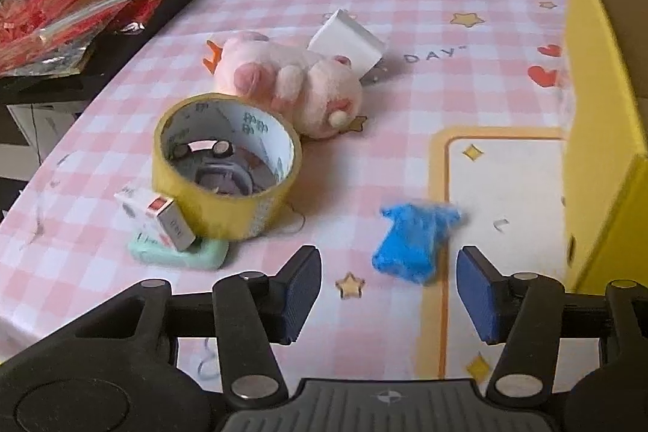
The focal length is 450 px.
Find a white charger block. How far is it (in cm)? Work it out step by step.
Pixel: (347, 43)
Edges: (321, 26), (373, 68)
Size in the image = √((373 − 321)² + (68 − 26)²) = 67 px
True size ≈ 5.3 cm
Distance from the camera = focal length × true size / size in the image = 450 × 5.3 / 67 = 35.6 cm
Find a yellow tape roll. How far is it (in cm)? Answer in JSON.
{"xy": [226, 180], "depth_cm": 26.3}
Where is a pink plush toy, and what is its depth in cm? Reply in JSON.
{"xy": [288, 84], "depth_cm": 28.5}
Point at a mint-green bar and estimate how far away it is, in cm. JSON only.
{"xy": [186, 253], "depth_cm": 24.3}
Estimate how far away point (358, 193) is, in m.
0.290
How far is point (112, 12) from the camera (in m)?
0.439
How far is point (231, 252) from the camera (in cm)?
26.0
